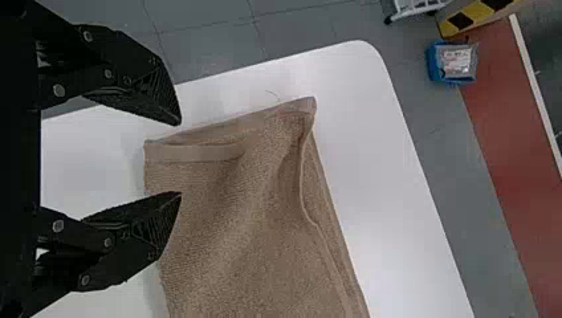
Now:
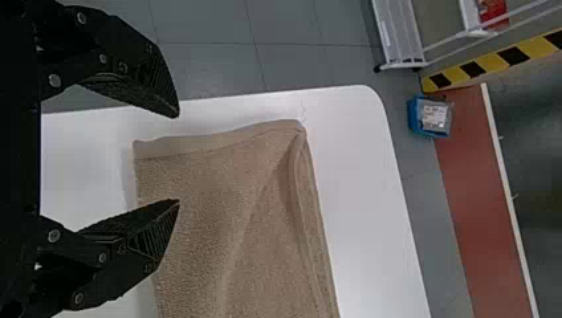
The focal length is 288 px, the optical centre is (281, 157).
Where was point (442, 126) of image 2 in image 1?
[466, 71]
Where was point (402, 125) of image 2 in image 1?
[422, 77]
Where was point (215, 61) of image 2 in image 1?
[216, 42]
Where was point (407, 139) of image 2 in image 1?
[428, 91]
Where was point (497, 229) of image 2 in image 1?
[540, 172]
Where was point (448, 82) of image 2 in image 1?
[470, 21]
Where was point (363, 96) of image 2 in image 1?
[361, 52]
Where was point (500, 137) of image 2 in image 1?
[536, 72]
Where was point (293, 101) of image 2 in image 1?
[280, 72]
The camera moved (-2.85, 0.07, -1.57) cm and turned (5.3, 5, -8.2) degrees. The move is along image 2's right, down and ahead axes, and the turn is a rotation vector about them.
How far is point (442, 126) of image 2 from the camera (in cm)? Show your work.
In image 1: (466, 71)
Lens distortion: small
With the camera's turn undone = (466, 71) rotated by (-5.3, -5, 8.2) degrees = (437, 126)
Shift in x = 437 - 442 = -5 px, too small to triangulate
Estimated depth: about 170.3 cm
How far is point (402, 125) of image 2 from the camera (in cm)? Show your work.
In image 1: (422, 77)
Lens distortion: small
With the camera's turn undone = (422, 77) rotated by (-5.3, -5, 8.2) degrees = (397, 125)
Shift in x = 397 - 402 = -5 px, too small to triangulate
Estimated depth: about 171.8 cm
